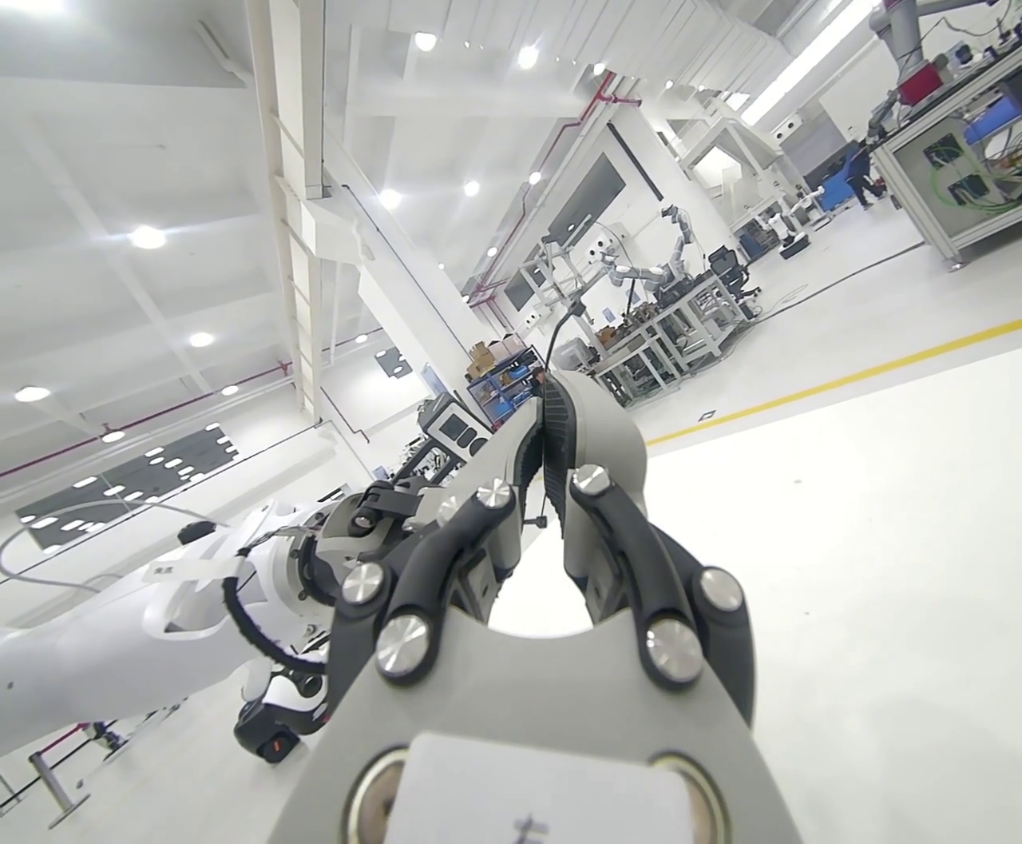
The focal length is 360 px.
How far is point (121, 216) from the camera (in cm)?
387.3
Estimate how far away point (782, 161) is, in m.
5.605
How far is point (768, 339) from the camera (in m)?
3.351
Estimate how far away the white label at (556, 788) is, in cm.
4.7
